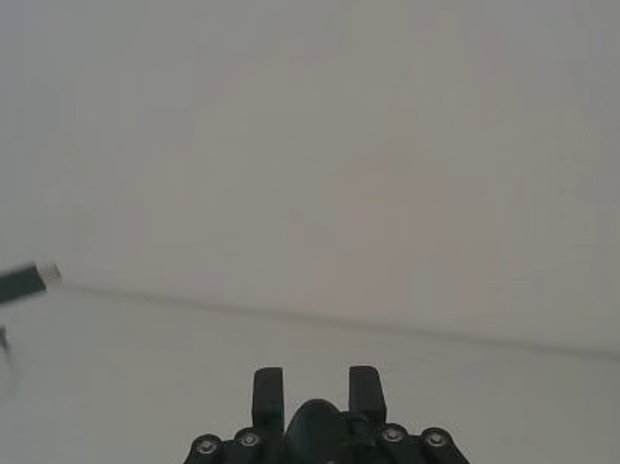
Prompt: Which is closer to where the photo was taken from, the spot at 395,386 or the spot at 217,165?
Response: The spot at 395,386.

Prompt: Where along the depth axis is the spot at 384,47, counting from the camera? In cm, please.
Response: Roughly 52.9 cm.

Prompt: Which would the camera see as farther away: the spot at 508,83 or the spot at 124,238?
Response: The spot at 124,238.

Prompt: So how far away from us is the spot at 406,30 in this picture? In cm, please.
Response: Roughly 52.1 cm.

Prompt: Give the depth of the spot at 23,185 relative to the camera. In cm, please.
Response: Roughly 66.3 cm.

